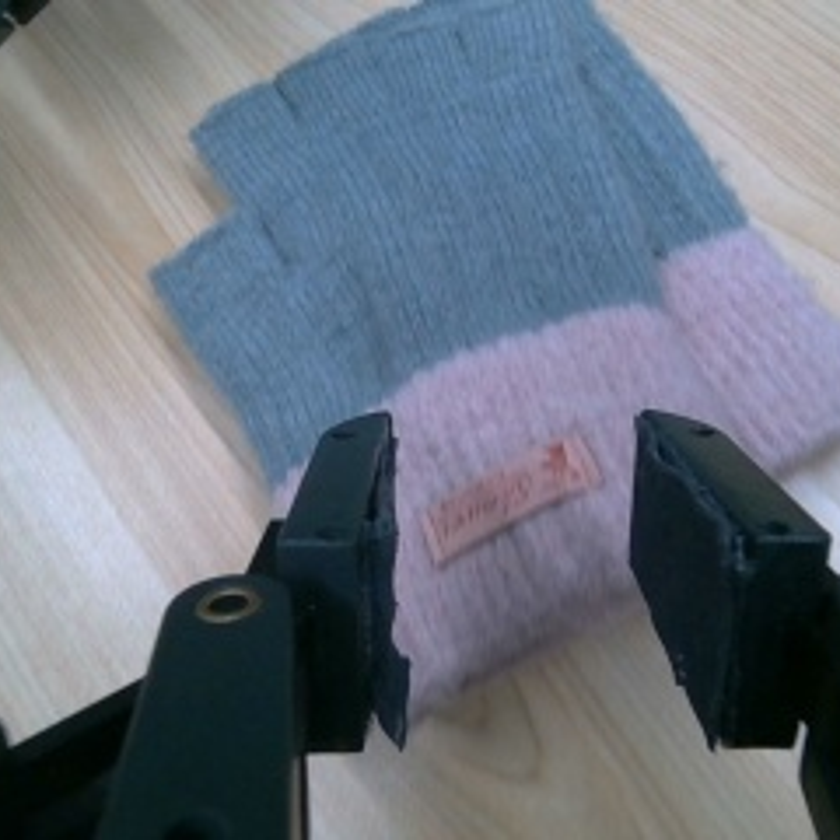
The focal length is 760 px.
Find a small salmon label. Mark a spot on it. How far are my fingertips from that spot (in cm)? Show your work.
Where the fingertips would meet: at (510, 464), depth: about 11.2 cm
Small salmon label: at (551, 474), depth: about 13.5 cm
Forward = object depth - fingertip depth = 13.5 - 11.2 = 2.3 cm
Right of the fingertips: about 0.9 cm
Down from the fingertips: about 0.3 cm
Straight-line distance = sqrt(forward^2 + right^2 + down^2) = sqrt(2.3^2 + 0.9^2 + 0.3^2) = 2.5 cm
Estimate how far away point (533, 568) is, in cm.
13.2
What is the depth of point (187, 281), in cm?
17.2
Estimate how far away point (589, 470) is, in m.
0.135
